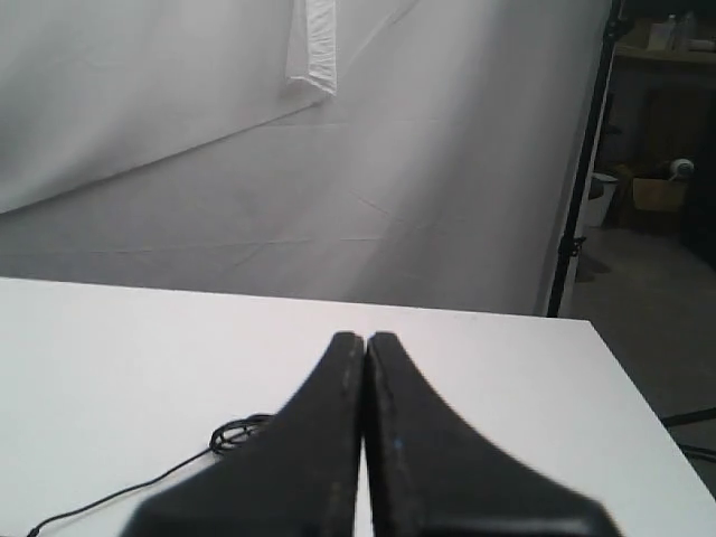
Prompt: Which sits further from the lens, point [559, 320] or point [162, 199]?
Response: point [162, 199]

